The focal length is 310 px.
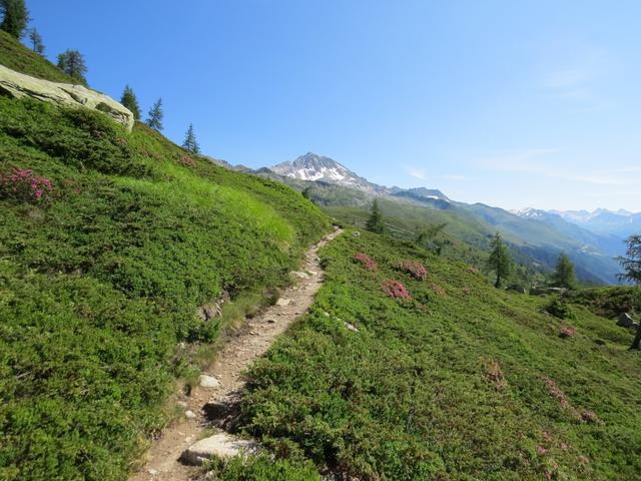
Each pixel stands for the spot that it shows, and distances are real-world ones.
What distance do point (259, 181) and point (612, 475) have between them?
46.7 m

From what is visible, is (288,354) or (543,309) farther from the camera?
(543,309)

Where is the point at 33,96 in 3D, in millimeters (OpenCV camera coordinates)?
(-22333, -11186, 23953)

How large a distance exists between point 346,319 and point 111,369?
1156 cm

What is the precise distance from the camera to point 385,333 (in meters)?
18.1

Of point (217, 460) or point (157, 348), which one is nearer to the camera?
point (217, 460)

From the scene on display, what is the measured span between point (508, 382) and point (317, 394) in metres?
14.4

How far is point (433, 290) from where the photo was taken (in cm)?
2994

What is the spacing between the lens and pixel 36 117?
850 inches

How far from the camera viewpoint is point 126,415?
738 centimetres

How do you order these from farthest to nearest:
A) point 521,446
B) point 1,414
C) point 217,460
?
point 521,446, point 217,460, point 1,414

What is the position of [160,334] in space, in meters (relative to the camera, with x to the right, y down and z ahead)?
(-5.33, 3.13, 10.27)

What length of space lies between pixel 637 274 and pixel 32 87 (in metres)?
66.0

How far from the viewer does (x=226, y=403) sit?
386 inches

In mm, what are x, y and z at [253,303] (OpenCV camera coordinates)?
(-3424, 3218, 15820)

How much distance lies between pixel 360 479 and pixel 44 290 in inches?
436

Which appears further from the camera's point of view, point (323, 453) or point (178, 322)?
point (178, 322)

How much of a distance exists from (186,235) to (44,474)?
1188 cm

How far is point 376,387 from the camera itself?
11.8 m

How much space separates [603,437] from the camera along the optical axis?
15898mm

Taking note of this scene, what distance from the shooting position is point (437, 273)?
36.4 m

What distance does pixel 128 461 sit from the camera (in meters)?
6.86

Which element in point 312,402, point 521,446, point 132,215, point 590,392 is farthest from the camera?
point 590,392
